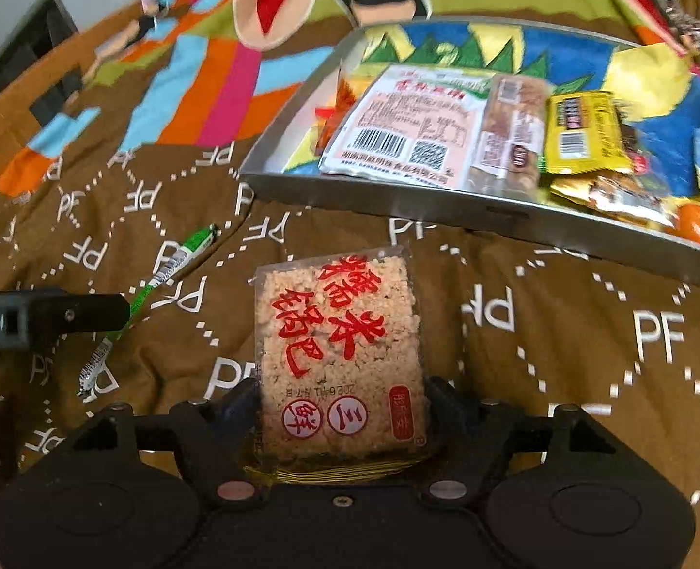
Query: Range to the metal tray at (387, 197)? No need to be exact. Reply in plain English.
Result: About 20 cm.
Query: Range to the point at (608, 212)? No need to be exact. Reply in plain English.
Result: About 16 cm.
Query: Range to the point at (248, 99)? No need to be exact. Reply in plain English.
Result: About 32 cm.
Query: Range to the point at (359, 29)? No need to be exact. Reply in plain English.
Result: About 33 cm.
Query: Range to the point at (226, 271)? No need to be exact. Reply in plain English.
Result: About 20 cm.
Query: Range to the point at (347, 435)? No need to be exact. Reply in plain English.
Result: About 12 cm.
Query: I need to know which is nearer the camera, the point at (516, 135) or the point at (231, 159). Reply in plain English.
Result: The closer one is the point at (516, 135).
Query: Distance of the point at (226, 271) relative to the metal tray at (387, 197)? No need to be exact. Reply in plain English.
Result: Estimated: 10 cm.
